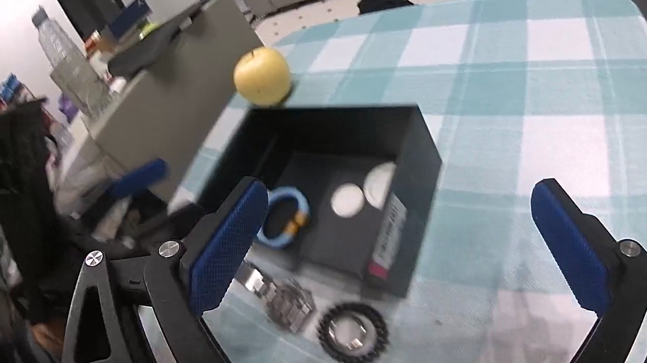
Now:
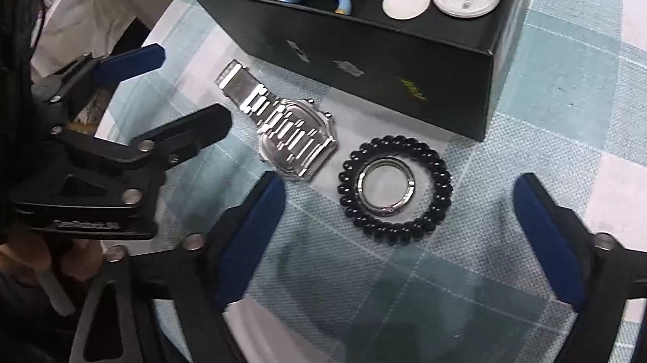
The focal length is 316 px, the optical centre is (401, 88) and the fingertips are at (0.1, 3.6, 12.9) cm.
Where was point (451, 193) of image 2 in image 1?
[388, 334]
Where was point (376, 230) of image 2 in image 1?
[346, 360]
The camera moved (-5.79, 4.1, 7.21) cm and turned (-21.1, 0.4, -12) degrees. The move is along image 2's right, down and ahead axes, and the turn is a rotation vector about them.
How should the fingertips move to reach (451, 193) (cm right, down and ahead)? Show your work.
Match in image 1: (388, 334)
Lens distortion: too large to triangulate
Estimated depth ≈ 13.1 cm
Right of the camera ≈ 2.2 cm
Down from the camera ≈ 4.6 cm
Offset = (right, down, depth) − fingertips = (2.2, 4.6, 13.1) − (0.1, 3.6, 12.9) = (2.1, 1.0, 0.2) cm
Would closing now pinch that exact spot? maybe
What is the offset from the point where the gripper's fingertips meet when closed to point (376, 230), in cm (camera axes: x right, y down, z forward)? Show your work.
Match in image 1: (346, 360)
Lens distortion: too large to triangulate
Estimated depth ≈ 12.9 cm
Right of the camera ≈ -1.1 cm
Down from the camera ≈ 6.3 cm
Offset = (right, down, depth) − fingertips = (-1.1, 6.3, 12.9) − (0.1, 3.6, 12.9) = (-1.2, 2.7, 0.0) cm
Would closing now pinch that exact spot? no
